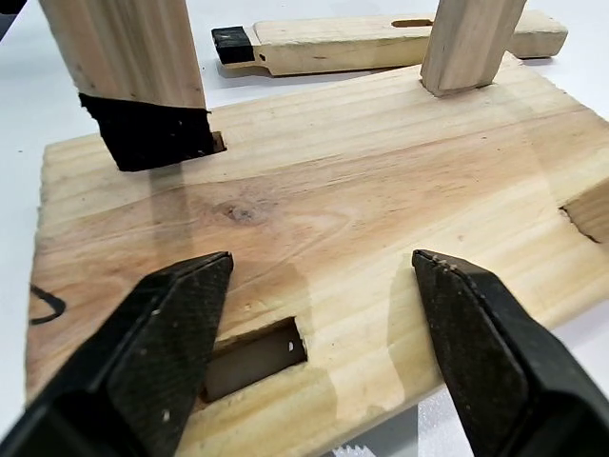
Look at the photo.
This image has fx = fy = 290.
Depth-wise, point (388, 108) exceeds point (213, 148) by 0.021 m.
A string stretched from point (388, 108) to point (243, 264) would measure 0.118 m.
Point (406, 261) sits 0.106 m from the camera.
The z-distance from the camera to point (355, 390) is 0.083 m.
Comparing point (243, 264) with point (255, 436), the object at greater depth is point (243, 264).
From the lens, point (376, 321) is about 0.093 m away.
